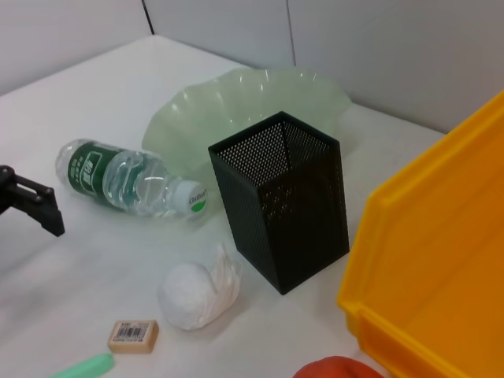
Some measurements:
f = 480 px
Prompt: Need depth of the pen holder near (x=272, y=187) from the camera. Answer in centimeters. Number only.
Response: 31.5

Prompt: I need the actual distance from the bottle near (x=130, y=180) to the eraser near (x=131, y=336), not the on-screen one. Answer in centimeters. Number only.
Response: 15.7

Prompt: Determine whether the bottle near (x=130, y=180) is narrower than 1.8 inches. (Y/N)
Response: N

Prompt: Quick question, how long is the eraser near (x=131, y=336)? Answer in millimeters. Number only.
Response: 34

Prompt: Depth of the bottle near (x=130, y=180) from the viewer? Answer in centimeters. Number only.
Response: 45.6

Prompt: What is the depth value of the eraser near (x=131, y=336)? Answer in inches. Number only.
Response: 14.0

